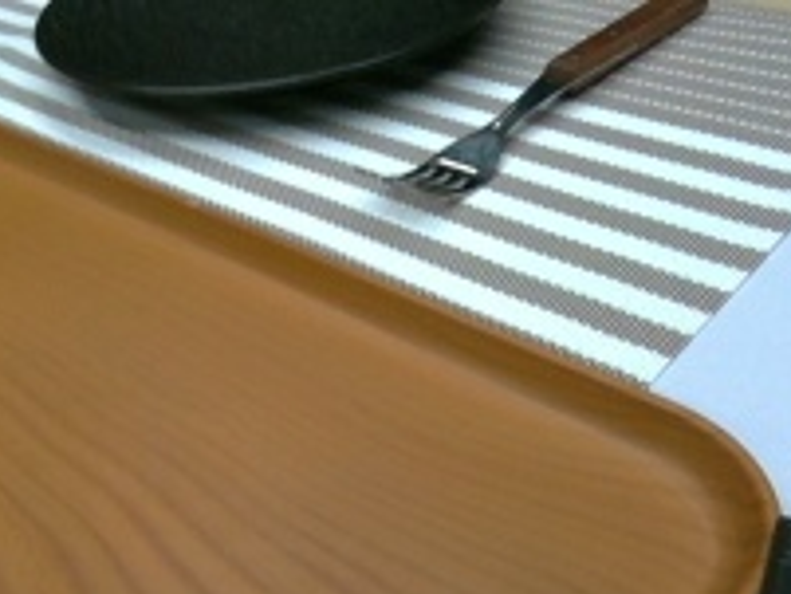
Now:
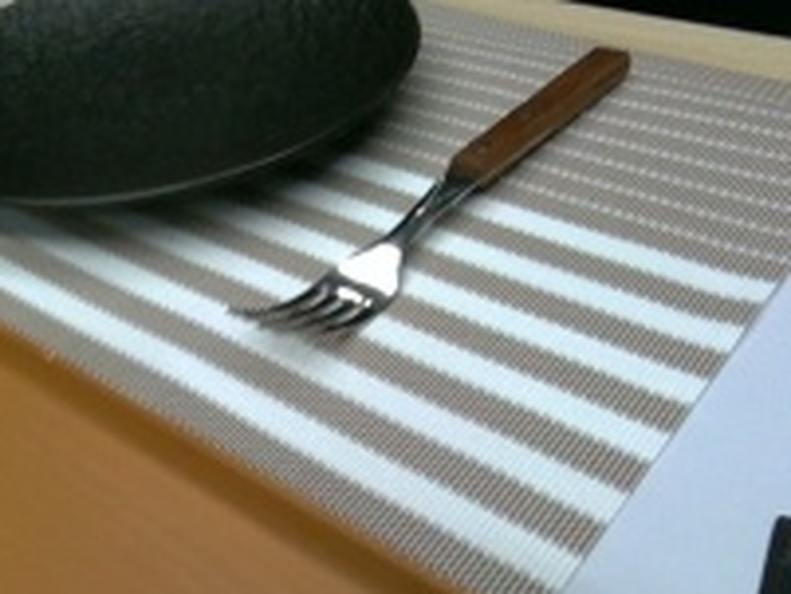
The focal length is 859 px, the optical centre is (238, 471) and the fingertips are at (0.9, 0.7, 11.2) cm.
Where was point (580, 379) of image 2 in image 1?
[665, 234]
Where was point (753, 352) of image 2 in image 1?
out of view
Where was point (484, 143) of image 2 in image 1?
[576, 51]
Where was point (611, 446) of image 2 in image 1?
[695, 281]
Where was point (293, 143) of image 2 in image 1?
[402, 47]
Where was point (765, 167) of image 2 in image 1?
out of view
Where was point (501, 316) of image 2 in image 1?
[592, 189]
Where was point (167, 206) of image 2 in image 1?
[283, 108]
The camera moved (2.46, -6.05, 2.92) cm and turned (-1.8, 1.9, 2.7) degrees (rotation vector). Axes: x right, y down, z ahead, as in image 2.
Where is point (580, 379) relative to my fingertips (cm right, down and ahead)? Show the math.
Match in image 1: (665, 234)
Lens distortion: small
Corrected for the turn = (665, 234) rotated by (1.8, -1.9, -2.7) degrees = (622, 189)
Parallax in y = 189 - 379 = -190 px
Pixels from centre = 189 - 471 = -282 px
Depth = (focal length * move down - pixels from centre * move ahead) / parallax = (859 * (-6.05) - (-282) * 2.92) / (-190) = (-5196.95 - (-823.44)) / (-190) = -4373.51 / (-190) = 23.0 cm
Right of the camera = (x - centre x) * depth / focal length = (580 - 238) * 23.0 / 859 = 9.2 cm
Down from the camera = (y - centre y) * depth / focal length = (379 - 471) * 23.0 / 859 = -2.5 cm
From the fingertips = (right, down, depth) - fingertips = (9.2, -2.5, 23.0) - (0.9, 0.7, 11.2) = (8.3, -3.2, 11.8) cm
Between the fingers? no
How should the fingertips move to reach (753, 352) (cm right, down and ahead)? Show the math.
Match in image 1: out of view, so can't triangulate
Depth: about 22.5 cm
Right of the camera = (x - centre x) * depth / focal length = (753 - 238) * 22.5 / 859 = 13.5 cm
Down from the camera = (y - centre y) * depth / focal length = (352 - 471) * 22.5 / 859 = -3.1 cm
From the fingertips = (right, down, depth) - fingertips = (13.5, -3.1, 22.5) - (0.9, 0.7, 11.2) = (12.6, -3.8, 11.3) cm
Between the fingers? no
